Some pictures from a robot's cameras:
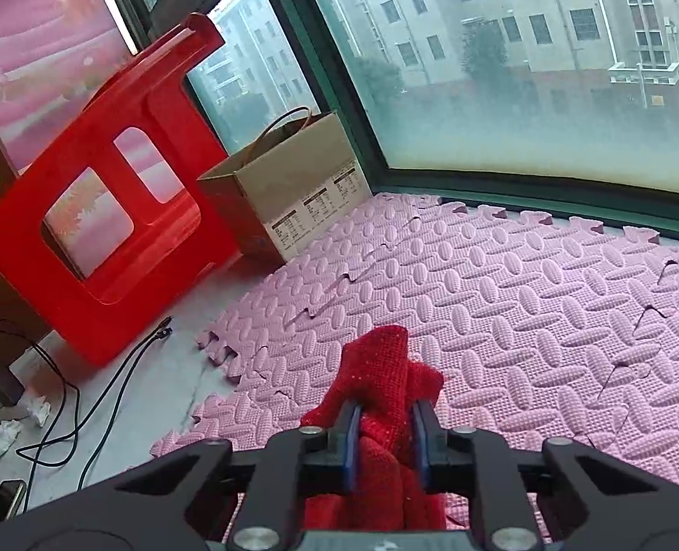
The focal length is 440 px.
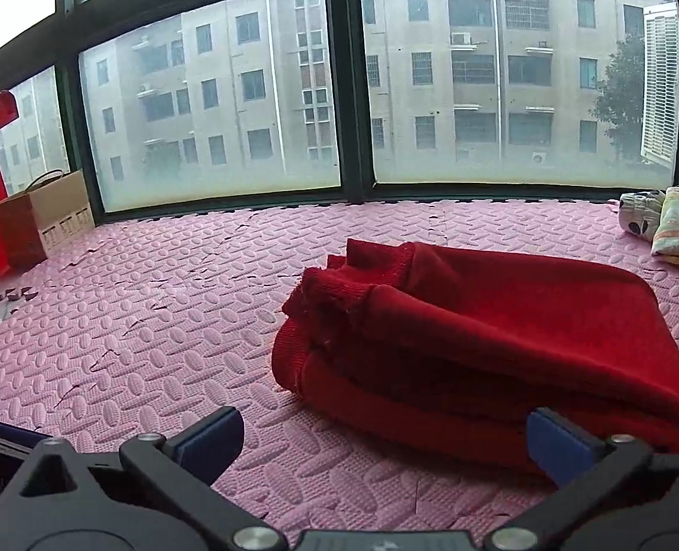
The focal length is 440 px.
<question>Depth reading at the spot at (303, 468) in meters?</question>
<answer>0.221</answer>
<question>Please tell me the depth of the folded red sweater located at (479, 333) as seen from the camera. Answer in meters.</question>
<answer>0.199</answer>
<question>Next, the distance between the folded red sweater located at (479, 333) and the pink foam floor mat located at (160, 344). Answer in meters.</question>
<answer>0.283</answer>
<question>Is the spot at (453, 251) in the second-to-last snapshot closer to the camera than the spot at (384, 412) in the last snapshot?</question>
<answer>no</answer>
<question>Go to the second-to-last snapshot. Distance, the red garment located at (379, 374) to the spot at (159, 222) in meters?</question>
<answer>0.877</answer>
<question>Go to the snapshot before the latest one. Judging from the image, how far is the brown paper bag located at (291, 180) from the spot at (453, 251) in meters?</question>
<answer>0.235</answer>
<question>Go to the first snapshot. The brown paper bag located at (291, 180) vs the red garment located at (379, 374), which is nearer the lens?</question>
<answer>red garment</answer>
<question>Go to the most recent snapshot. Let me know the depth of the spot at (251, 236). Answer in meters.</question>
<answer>0.617</answer>
